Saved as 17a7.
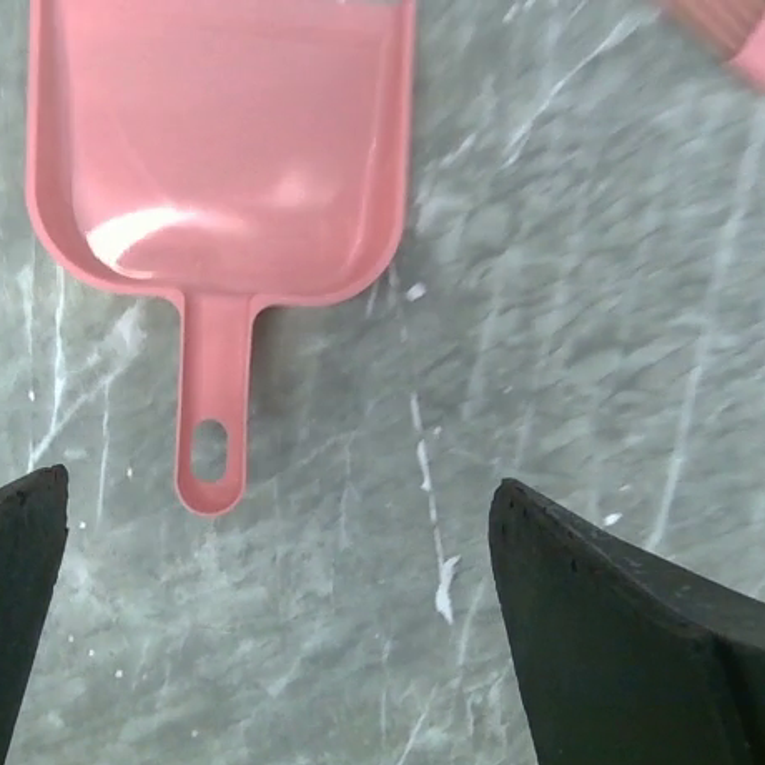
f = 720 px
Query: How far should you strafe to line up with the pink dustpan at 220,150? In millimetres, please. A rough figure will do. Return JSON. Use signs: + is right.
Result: {"right_mm": -31}
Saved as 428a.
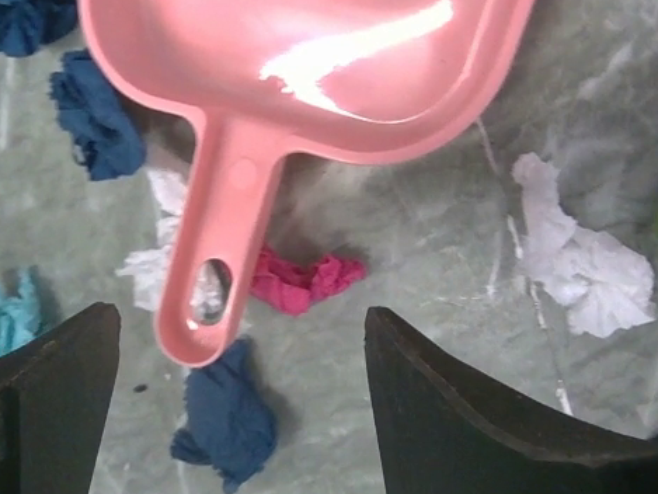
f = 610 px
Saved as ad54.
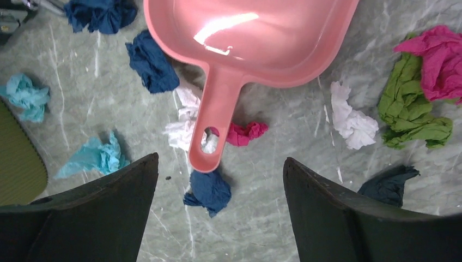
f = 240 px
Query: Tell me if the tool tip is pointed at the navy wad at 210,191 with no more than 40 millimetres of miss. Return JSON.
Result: {"result": false}
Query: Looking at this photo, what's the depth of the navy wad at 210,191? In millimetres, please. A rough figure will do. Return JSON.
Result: {"result_mm": 234}
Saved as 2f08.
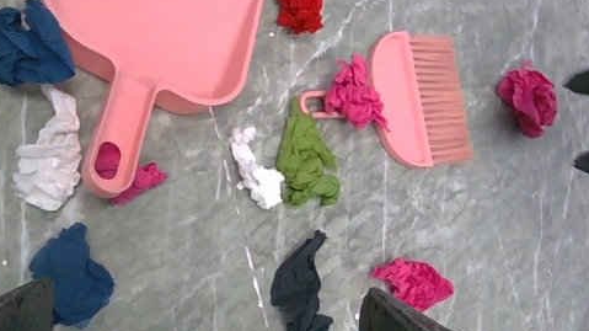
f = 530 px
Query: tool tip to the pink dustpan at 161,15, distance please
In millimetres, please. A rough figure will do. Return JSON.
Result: {"result_mm": 266}
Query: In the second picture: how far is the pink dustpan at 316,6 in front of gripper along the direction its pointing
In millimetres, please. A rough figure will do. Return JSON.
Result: {"result_mm": 107}
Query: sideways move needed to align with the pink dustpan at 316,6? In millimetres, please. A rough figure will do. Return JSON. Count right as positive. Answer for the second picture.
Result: {"right_mm": 23}
